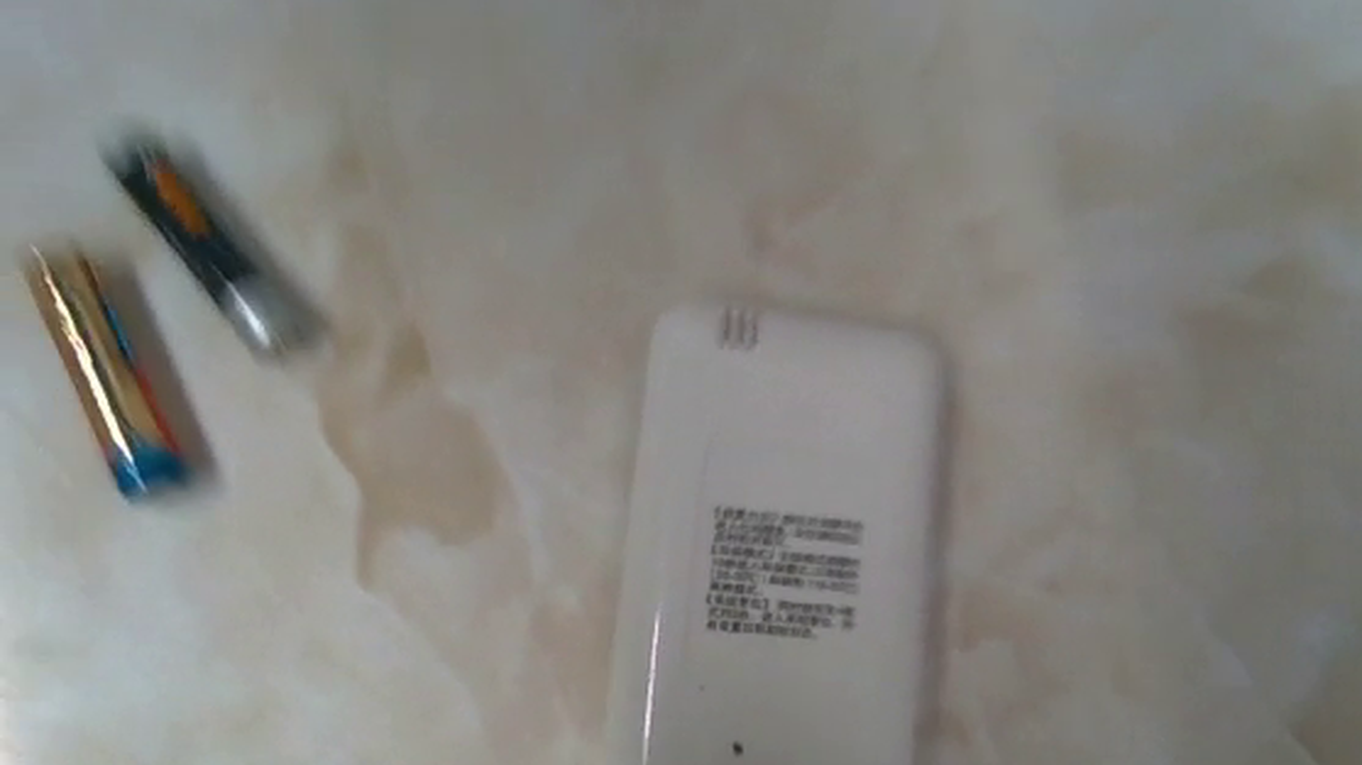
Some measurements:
How far away does the battery seen at (84, 323) sit from the point where this was shot?
Answer: 0.155 m
I'm curious how long the battery seen at (84, 323) is.
Answer: 0.044 m
